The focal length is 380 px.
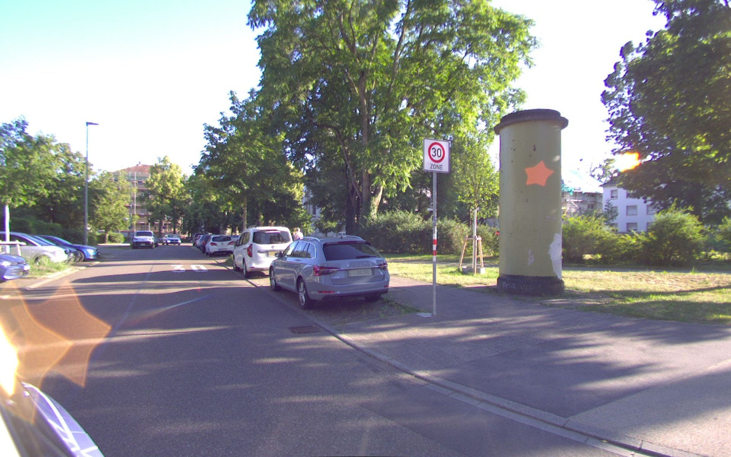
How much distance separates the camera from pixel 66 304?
27.0 feet

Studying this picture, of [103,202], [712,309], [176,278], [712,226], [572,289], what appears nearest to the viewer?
[712,309]

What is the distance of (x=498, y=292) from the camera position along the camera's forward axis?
890 cm

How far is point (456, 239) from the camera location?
69.1 ft

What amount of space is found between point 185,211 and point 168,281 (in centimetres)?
6776

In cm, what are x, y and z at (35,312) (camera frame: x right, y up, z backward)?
(-623, -160, -729)

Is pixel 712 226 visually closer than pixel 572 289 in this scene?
No

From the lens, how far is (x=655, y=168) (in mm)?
44510

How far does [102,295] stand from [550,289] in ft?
35.0

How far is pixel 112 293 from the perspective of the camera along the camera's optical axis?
9683 millimetres

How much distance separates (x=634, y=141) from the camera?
4804 cm

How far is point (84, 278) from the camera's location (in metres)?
13.3

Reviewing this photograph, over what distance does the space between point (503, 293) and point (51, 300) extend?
10458 millimetres

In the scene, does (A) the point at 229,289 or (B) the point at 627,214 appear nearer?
(A) the point at 229,289

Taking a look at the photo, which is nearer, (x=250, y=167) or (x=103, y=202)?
(x=250, y=167)

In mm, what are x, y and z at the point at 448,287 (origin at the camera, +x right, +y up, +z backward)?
(2280, -1519, -9784)

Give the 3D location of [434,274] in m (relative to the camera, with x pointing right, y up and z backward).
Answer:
(2.57, -1.57, -13.01)

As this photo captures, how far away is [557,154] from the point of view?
8726 mm

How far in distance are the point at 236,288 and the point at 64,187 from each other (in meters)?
49.4

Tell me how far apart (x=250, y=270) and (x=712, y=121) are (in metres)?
14.3

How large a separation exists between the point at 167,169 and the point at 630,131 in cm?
8003

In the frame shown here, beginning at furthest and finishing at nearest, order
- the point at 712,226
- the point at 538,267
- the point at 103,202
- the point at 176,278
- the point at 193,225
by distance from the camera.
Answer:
the point at 193,225 > the point at 103,202 > the point at 712,226 > the point at 176,278 > the point at 538,267

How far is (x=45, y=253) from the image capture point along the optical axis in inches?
638
